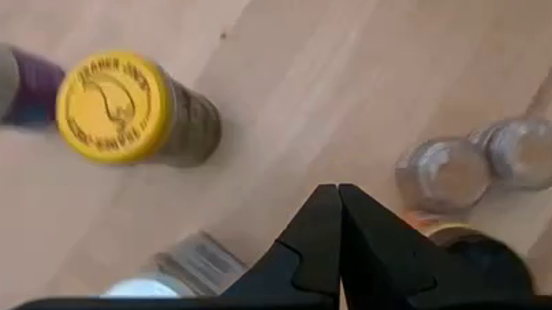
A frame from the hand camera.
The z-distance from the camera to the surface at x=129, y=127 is eighteen centimetres.
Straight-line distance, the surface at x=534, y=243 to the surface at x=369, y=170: eleven centimetres.
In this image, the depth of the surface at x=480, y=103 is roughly twenty-eight centimetres.
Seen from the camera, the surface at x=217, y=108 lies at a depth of twenty-nine centimetres.
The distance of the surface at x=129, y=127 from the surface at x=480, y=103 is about twenty-one centimetres.
